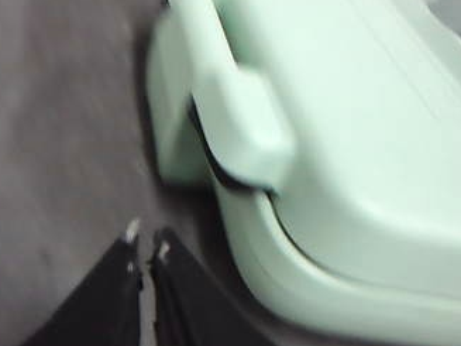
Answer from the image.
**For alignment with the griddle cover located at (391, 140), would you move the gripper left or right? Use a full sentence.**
Measured against the claw, the griddle cover located at (391, 140) lies right.

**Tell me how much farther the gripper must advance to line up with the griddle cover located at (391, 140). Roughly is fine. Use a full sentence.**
Along the gripper's pointing direction, the griddle cover located at (391, 140) lies ahead of the fingertips by 12 cm.

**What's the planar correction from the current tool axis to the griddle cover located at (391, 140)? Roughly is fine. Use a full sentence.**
In the gripper's own frame, pointing the fingers straight at the griddle cover located at (391, 140) calls for a shift of 9 cm right and 3 cm down.

